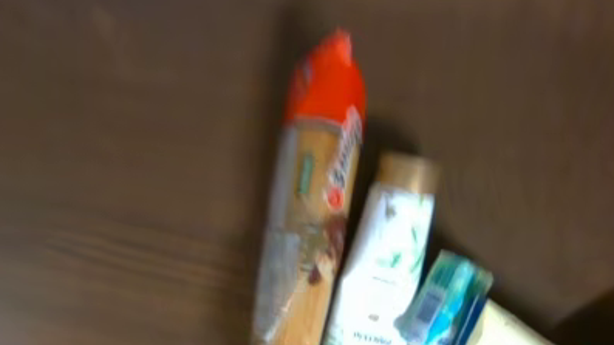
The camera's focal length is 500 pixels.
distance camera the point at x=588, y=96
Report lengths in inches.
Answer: 18.1 in
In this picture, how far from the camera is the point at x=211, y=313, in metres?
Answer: 0.417 m
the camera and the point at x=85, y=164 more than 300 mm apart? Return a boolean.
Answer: true
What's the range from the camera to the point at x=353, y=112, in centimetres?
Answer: 38.6 cm
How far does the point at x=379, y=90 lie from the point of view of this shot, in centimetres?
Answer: 44.5 cm
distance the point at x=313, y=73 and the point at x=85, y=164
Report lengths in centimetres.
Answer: 21.2 cm
